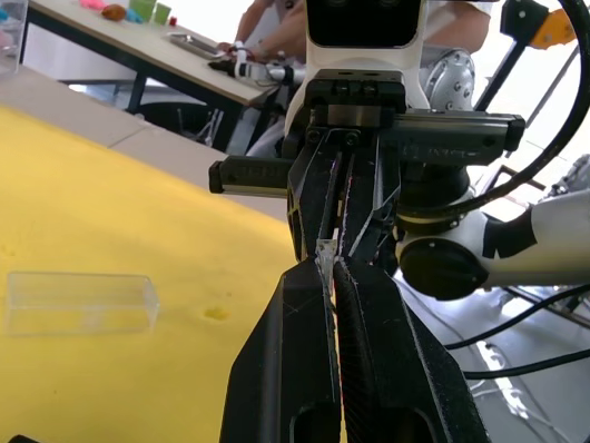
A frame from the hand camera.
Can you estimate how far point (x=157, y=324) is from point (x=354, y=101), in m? Roughly 0.224 m
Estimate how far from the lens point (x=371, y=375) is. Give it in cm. Roughly 6.0 cm
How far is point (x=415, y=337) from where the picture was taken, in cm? Roughly 6.7 cm
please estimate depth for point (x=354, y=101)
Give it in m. Roughly 0.165 m
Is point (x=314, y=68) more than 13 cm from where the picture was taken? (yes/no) Yes
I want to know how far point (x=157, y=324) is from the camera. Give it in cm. Roughly 31.1 cm
